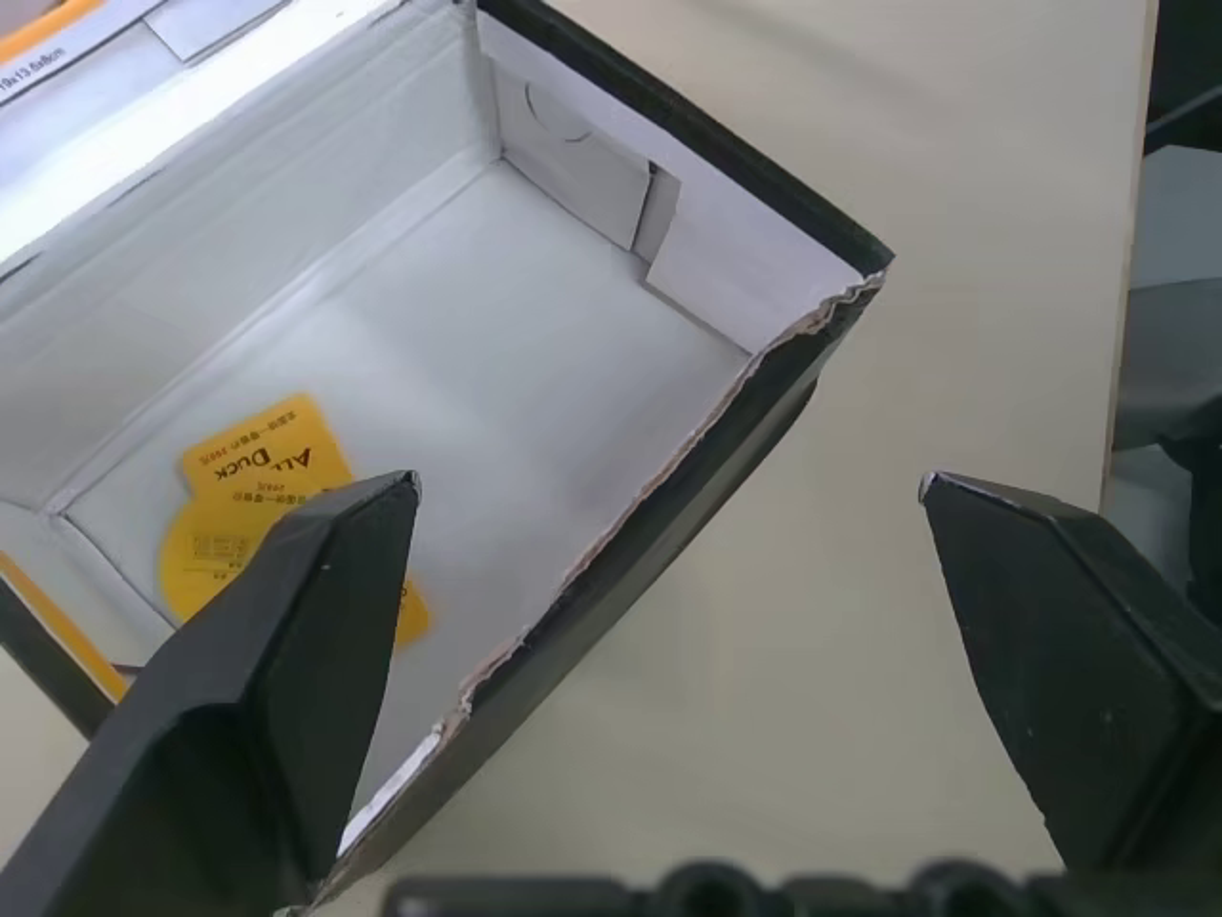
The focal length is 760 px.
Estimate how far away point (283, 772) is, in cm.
6.1
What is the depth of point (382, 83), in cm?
18.3
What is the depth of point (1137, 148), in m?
0.241
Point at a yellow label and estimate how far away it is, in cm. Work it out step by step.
Pixel: (273, 459)
Endpoints: (160, 558), (321, 420)
Size in pixels = sqrt((321 - 160)**2 + (558 - 420)**2) = 212 px
True size ~ 4.9 cm
Distance = focal length * true size / size in pixels = 760 * 4.9 / 212 = 17.6 cm
